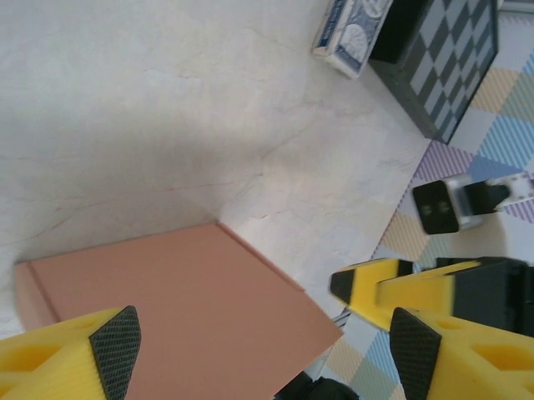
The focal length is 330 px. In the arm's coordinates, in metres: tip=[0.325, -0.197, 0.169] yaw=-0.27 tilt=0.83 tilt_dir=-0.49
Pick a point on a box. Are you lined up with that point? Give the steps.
Box: pixel (167, 308)
Spot straight below the gripper: (60, 157)
Gap right in the picture ≈ 0.008 m
Gap up in the picture ≈ -0.077 m
Picture right, in the arm's axes = (cos(yaw), sin(yaw)) = (cos(-0.27), sin(-0.27)) = (0.964, -0.267)
Picture up, in the arm's axes = (-sin(yaw), cos(yaw)) = (0.267, 0.964)
Move = gap right × picture right + gap up × picture up = 0.008 × (0.964, -0.267) + (-0.077) × (0.267, 0.964) = (-0.013, -0.076) m
New position = tip + move = (0.325, -0.197) + (-0.013, -0.076) = (0.312, -0.273) m
Distance to move = √((-0.013)² + (-0.076)²) = 0.077 m
Lined up (within 0.02 m)? 0.077 ≥ 0.02, so no
